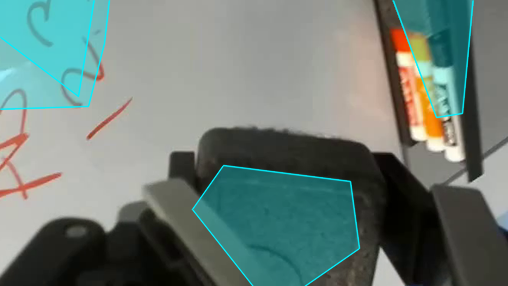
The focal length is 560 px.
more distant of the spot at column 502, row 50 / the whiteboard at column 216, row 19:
The spot at column 502, row 50
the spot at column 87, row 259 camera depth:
4 inches
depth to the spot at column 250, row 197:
6 inches
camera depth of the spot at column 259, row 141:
6 inches
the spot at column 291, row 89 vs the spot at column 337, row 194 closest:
The spot at column 337, row 194
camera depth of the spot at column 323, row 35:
18 inches
